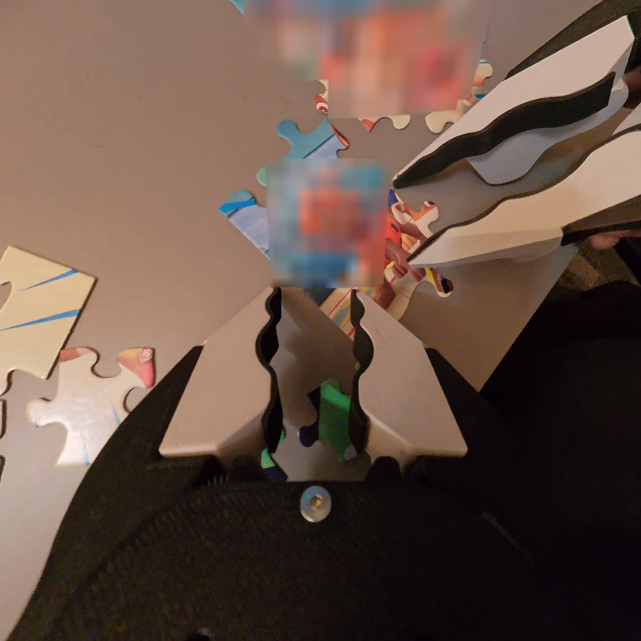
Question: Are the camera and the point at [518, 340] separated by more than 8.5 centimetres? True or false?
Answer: true

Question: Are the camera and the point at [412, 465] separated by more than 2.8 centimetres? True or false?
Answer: true

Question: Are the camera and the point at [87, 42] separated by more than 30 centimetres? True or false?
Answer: false

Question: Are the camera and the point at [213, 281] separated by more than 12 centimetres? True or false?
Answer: true

